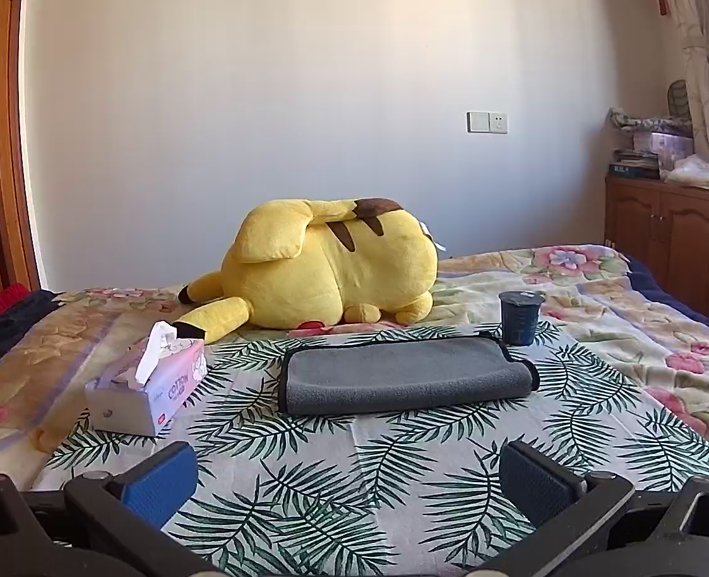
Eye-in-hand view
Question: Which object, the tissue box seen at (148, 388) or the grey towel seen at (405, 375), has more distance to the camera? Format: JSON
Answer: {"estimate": "grey towel"}

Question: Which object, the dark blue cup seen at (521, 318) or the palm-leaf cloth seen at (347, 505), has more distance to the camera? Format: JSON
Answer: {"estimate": "dark blue cup"}

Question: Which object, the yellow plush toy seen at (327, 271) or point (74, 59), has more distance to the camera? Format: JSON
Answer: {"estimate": "point (74, 59)"}

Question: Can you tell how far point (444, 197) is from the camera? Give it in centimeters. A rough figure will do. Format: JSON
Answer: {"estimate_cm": 183}

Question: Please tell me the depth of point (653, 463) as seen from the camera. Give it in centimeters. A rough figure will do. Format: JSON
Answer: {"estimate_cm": 35}

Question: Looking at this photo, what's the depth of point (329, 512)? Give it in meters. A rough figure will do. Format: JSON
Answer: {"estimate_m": 0.33}

